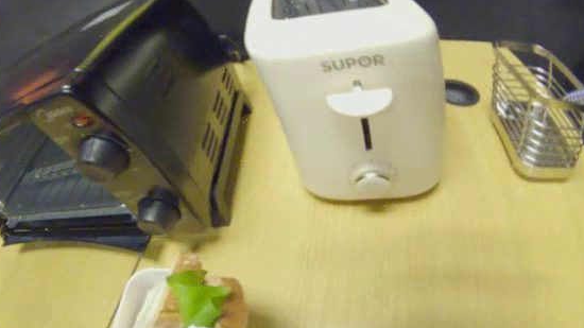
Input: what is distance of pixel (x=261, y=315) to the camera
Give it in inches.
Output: 8.8
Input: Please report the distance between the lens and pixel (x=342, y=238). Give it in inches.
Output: 10.4
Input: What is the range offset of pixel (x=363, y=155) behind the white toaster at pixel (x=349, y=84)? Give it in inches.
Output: 1.5
